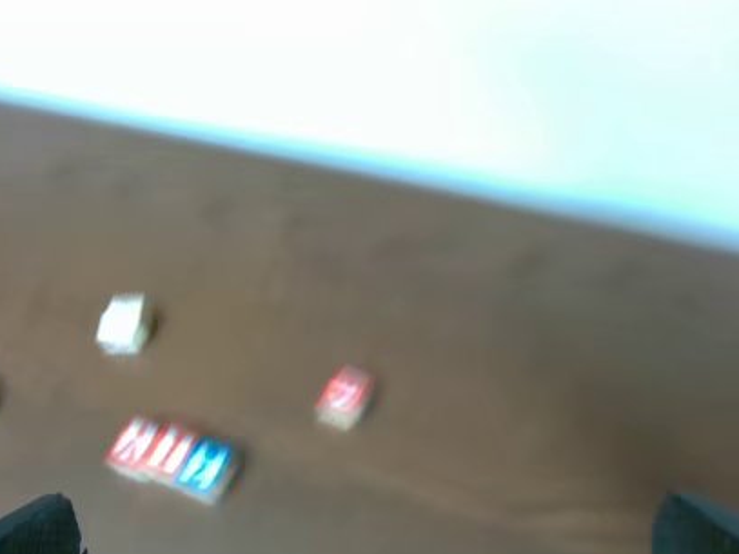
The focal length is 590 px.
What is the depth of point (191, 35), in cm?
64.8
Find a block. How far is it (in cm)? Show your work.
Location: (347, 396)
Edge pixels: (325, 388), (366, 408)
Size in pixels = sqrt((366 - 325)**2 + (408 - 388)**2) = 46 px
True size ~ 3.8 cm
Depth = focal length * true size / size in pixels = 590 * 3.8 / 46 = 48.7 cm
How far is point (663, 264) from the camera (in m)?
0.599
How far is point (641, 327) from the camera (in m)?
0.558
